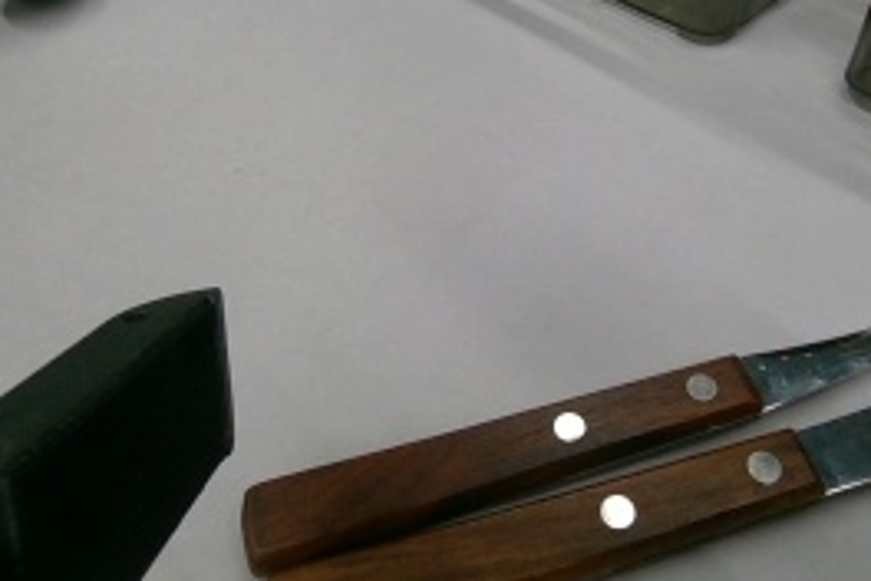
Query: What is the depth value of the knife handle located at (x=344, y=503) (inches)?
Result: About 4.9 in.
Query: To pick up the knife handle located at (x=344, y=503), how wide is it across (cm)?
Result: Approximately 1.3 cm.
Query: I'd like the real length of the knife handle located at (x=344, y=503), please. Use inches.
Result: Estimated 3.7 in.
